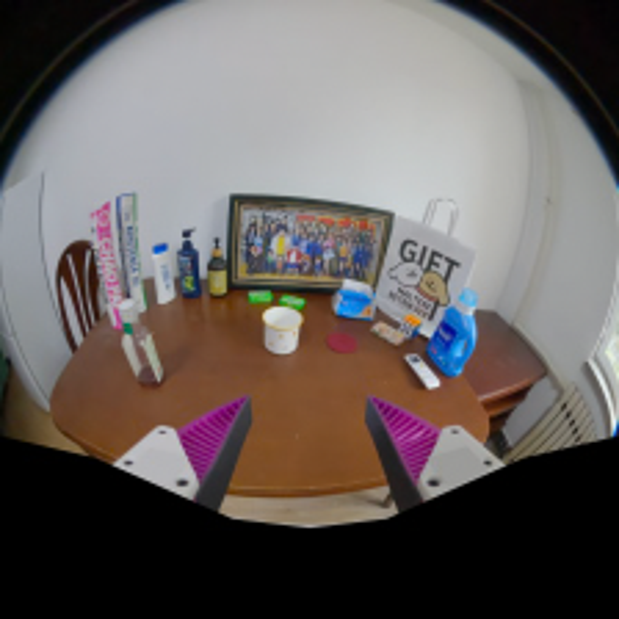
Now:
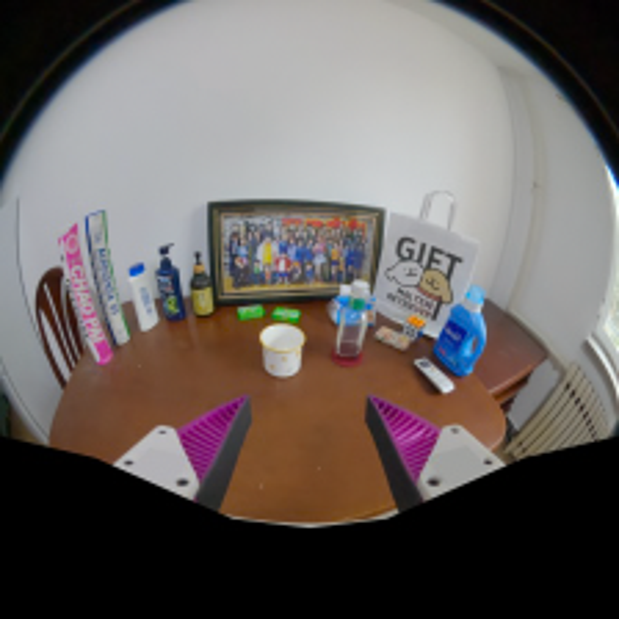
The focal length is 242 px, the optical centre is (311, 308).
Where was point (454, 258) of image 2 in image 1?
[452, 262]
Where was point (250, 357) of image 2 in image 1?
[253, 335]
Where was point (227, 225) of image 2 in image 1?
[246, 216]
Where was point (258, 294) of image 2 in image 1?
[269, 281]
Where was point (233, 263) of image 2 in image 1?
[248, 251]
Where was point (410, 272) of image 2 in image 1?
[411, 272]
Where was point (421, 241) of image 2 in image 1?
[423, 244]
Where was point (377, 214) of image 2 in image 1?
[386, 217]
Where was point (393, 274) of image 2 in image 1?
[396, 274]
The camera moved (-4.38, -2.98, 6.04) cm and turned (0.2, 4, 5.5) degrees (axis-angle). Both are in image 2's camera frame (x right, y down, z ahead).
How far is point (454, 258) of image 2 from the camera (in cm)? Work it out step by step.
In image 1: (452, 262)
Lens distortion: too large to triangulate
Estimated depth: about 58.8 cm
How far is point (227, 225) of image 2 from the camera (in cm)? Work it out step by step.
In image 1: (246, 216)
Lens distortion: too large to triangulate
Estimated depth: about 69.5 cm
